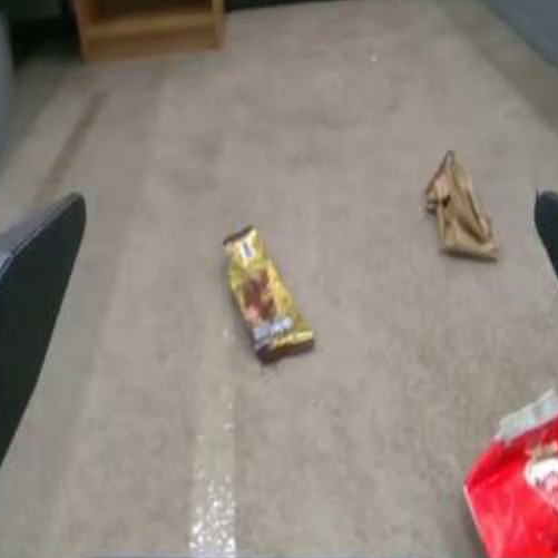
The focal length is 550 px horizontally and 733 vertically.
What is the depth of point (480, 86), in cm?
120.4
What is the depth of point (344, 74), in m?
1.324
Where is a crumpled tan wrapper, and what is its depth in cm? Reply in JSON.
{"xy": [460, 208], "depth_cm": 78.8}
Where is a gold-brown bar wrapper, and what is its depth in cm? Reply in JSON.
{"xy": [267, 309], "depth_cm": 69.3}
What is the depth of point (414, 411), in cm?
57.6
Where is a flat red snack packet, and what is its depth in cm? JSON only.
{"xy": [550, 487], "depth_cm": 45.4}
